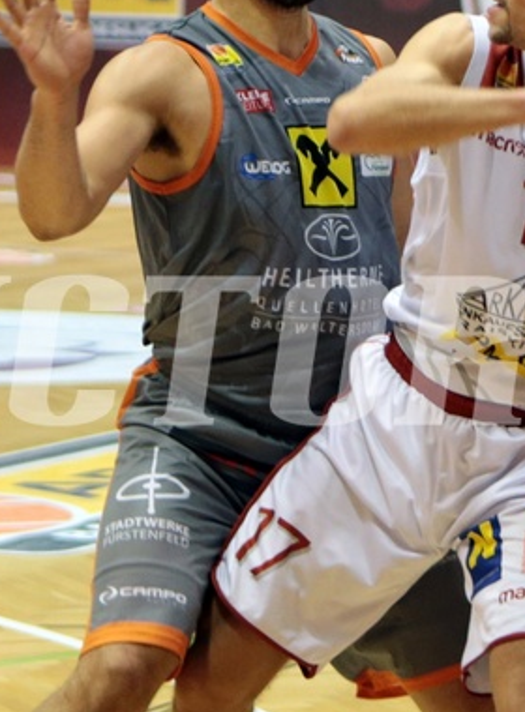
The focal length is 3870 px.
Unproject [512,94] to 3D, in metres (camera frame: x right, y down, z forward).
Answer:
(0.35, -0.37, 5.40)

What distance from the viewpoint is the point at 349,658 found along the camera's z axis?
7.16 metres

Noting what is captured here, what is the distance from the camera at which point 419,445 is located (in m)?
6.42

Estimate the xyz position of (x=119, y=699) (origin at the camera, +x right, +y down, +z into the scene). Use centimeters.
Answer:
(-23, 54, 608)

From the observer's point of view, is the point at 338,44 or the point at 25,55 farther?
the point at 338,44

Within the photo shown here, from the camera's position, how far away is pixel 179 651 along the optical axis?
6.19 metres

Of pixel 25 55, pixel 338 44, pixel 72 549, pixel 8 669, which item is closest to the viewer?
pixel 25 55

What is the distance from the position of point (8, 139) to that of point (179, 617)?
2818 centimetres

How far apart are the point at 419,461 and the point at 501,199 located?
45cm

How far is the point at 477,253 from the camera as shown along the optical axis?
6416mm

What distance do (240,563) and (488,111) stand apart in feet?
4.19

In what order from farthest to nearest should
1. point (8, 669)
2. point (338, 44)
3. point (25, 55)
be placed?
point (8, 669) > point (338, 44) > point (25, 55)

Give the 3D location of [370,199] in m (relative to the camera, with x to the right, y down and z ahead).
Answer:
(0.20, -0.29, 7.24)

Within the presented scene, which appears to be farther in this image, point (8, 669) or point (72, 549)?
point (72, 549)

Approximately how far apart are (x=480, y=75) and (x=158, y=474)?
35.8 inches

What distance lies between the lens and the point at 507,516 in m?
6.18

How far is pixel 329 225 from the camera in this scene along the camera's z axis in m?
7.05

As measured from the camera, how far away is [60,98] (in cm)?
614

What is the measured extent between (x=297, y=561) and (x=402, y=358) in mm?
491

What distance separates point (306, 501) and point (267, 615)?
0.21m

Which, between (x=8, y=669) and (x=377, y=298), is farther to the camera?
(x=8, y=669)

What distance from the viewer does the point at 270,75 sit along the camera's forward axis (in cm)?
717

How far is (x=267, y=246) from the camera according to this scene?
6.92m
